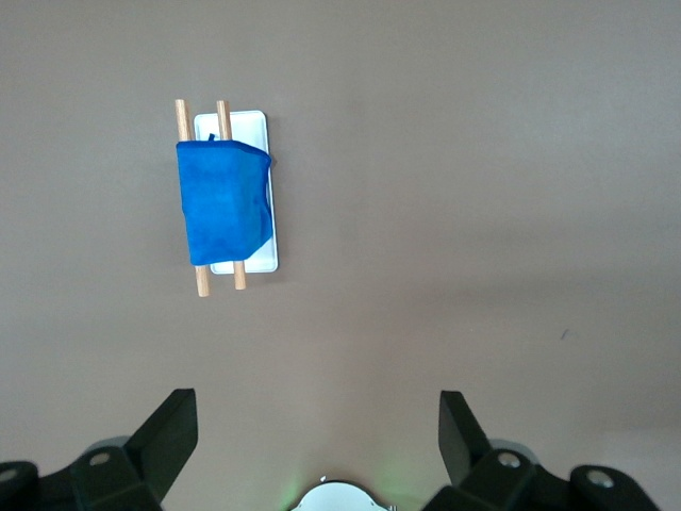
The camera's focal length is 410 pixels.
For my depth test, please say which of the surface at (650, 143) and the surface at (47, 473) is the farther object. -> The surface at (47, 473).
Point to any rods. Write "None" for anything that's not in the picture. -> (202, 281)
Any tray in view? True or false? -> True.
